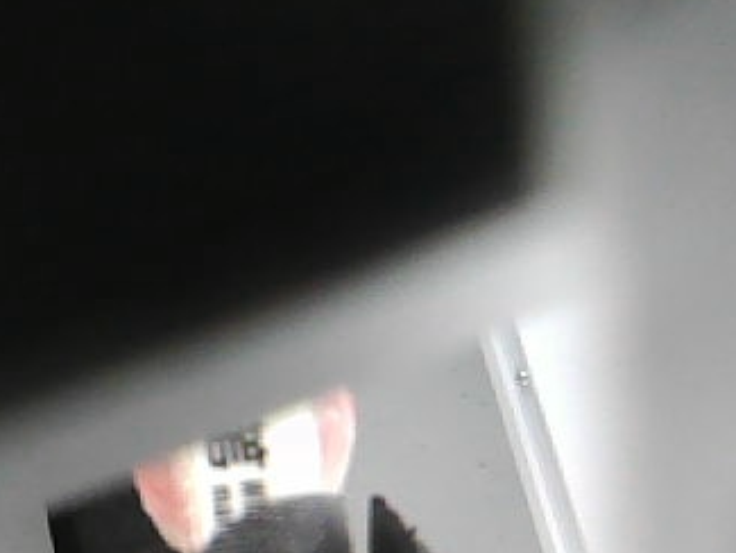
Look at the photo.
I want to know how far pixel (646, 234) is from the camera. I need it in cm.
32.5 cm
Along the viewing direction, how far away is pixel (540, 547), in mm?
373 mm
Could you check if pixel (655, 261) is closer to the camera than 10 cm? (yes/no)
No
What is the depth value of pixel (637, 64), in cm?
32.4 cm
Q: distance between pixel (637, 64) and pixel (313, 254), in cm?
13.8 cm
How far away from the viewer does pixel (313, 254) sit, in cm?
23.0 cm
